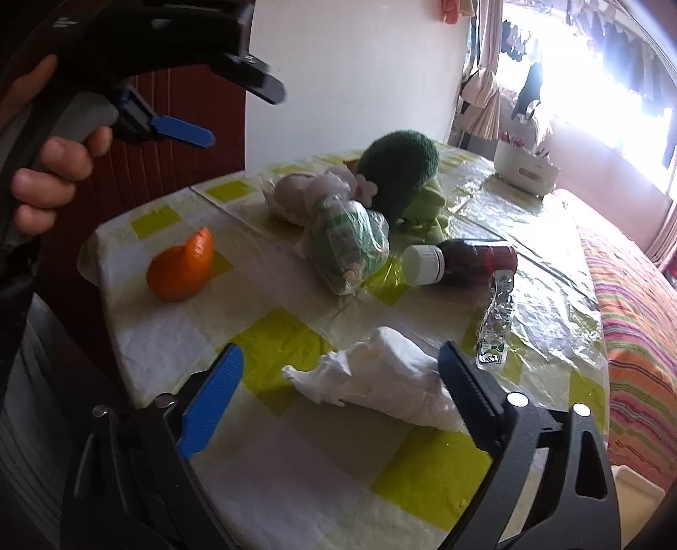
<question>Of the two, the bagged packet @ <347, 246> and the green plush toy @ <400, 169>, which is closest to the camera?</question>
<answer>The bagged packet is closest.</answer>
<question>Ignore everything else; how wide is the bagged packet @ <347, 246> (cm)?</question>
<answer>7.0 cm, roughly.</answer>
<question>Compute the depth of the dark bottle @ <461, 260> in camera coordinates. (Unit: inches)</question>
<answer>Around 7.5 in.</answer>
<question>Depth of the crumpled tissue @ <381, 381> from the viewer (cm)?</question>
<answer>About 11.4 cm.</answer>
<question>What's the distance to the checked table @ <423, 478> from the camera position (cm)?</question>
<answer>9.6 cm from the camera.</answer>
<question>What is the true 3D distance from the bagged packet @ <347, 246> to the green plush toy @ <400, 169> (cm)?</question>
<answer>I get 10.9 cm.</answer>
